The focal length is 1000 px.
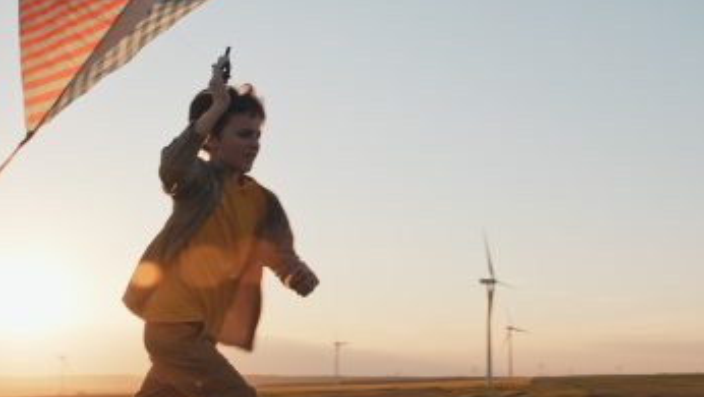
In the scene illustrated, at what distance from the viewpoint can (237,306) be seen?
15.7 ft

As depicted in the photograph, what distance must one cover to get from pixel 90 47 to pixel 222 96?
29.8 inches

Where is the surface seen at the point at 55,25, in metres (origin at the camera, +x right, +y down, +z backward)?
(-1.42, -0.83, -4.98)

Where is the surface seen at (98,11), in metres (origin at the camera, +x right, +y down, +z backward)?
(-1.22, -0.90, -4.99)

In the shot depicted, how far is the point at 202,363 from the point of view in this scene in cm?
454

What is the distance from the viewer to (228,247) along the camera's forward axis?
477cm

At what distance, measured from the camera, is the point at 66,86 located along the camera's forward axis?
4.59m

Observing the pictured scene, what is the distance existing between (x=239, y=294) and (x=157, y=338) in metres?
0.45

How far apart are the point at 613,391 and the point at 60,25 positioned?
7393 centimetres

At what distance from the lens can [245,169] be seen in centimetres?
486

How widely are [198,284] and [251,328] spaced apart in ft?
1.08

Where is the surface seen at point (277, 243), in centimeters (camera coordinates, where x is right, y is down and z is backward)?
(-36, 22, -489)

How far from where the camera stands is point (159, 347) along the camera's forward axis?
15.0 feet

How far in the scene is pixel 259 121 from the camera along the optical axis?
4837 mm

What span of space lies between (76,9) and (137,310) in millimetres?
1500

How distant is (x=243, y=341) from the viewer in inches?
185

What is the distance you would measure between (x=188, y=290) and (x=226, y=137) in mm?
744

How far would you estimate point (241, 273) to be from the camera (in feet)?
15.9
